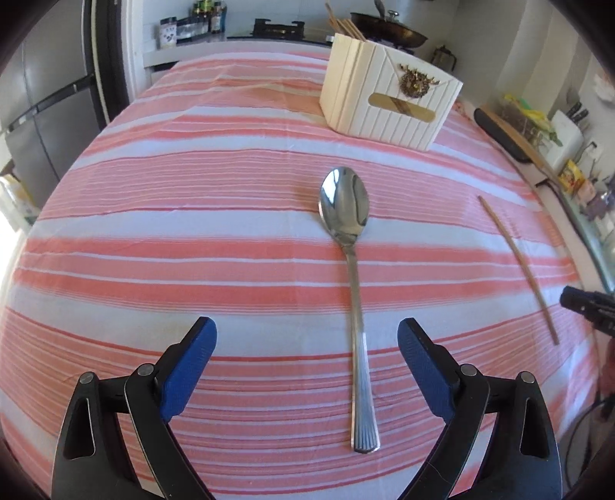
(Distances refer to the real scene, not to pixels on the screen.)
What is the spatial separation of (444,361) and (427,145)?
30.6 cm

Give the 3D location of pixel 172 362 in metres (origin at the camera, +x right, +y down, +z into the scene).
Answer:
(-0.049, 0.040, 0.072)

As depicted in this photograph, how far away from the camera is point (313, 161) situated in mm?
219

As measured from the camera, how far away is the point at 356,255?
0.166 meters

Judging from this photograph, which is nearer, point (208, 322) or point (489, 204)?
point (208, 322)

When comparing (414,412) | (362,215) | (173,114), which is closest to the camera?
(414,412)

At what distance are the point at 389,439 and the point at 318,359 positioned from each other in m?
0.067

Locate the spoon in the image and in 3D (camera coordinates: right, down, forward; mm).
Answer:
(356, 292), at (33, 25, 150)

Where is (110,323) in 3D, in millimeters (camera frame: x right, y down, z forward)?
(-123, 43, 107)

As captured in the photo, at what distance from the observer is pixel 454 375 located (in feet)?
0.208

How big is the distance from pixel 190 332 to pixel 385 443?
0.395 ft

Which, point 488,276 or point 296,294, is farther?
point 488,276

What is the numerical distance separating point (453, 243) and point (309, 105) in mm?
270

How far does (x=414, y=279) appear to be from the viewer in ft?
0.536

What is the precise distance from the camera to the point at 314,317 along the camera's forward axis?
0.136 m

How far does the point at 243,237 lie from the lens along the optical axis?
0.159 m

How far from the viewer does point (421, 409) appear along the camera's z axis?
110 mm

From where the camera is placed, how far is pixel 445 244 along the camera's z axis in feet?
0.622
